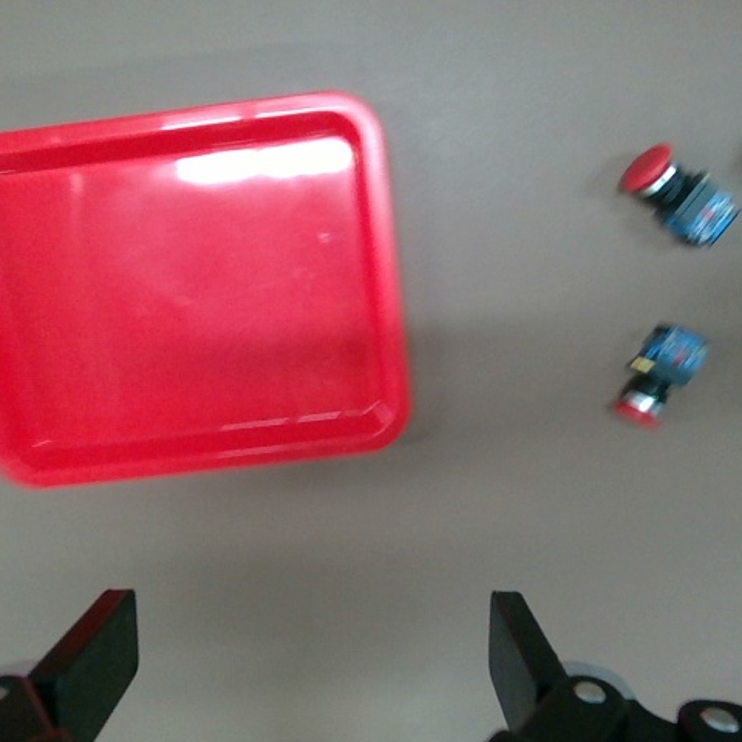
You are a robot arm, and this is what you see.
| measured fingertip distance to the red-capped button at 651,163 (cm) | 41 |
